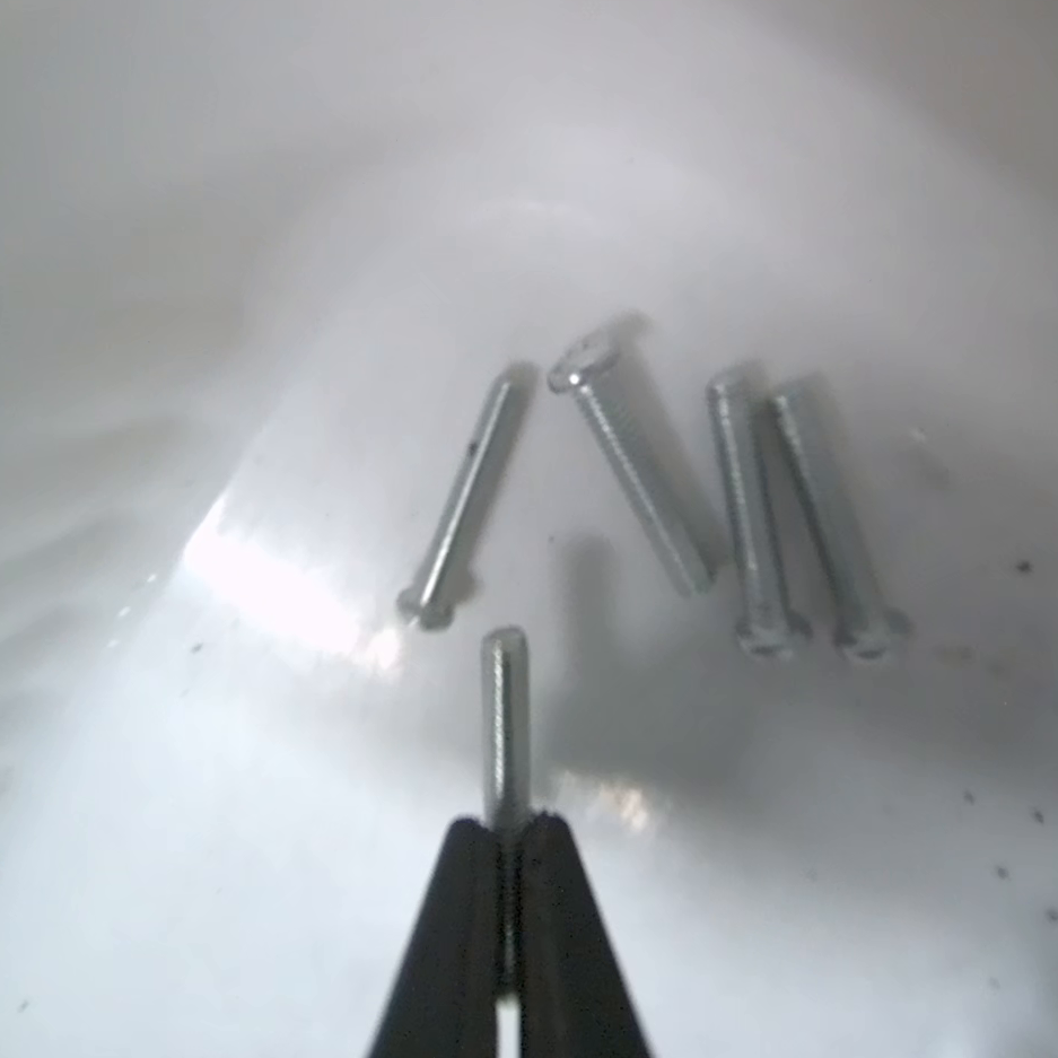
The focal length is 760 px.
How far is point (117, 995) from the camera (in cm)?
12.2
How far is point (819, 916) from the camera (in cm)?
10.9
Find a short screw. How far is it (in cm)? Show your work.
Pixel: (580, 375)
Edges: (575, 345), (680, 593)
Apparent span = √((680 - 575)² + (593 - 345)²) = 269 px
Physical span ≈ 3.4 cm
Distance from the camera = focal length · physical span / apparent span = 760 · 3.4 / 269 = 9.6 cm
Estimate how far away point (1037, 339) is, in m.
0.092
